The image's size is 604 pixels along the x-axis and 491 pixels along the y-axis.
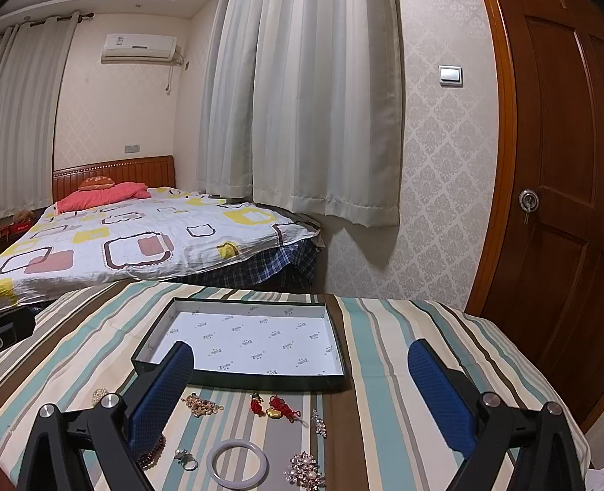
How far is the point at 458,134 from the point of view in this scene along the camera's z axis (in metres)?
0.73

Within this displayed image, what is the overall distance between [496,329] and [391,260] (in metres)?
0.53

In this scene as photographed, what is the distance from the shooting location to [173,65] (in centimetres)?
223.3

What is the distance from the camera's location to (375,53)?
763 mm

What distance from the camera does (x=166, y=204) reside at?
159.8cm

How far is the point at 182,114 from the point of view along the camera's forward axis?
2351 mm

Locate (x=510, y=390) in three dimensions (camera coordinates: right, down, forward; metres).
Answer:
(0.379, 0.246, 0.307)

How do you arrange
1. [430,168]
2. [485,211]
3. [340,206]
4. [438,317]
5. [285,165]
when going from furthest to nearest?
[285,165] > [340,206] > [430,168] > [485,211] > [438,317]

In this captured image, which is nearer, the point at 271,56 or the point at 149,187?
the point at 271,56

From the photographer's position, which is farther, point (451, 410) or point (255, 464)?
point (255, 464)

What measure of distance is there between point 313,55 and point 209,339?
3.864 feet

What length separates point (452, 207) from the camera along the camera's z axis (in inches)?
31.44

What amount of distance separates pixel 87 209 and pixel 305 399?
7.212ft

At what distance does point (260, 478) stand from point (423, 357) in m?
0.25

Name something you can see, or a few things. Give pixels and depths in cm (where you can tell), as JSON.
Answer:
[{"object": "gold chain", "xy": [202, 405]}, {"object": "rhinestone brooch", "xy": [305, 472], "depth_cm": 21.3}, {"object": "wooden door", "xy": [574, 217]}, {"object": "white bangle", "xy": [237, 464]}, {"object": "small ring", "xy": [188, 459]}]

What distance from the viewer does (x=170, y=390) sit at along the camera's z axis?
80mm

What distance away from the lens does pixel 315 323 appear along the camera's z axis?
0.52m

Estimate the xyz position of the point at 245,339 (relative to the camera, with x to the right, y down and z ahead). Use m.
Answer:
(-0.103, 0.170, 0.454)
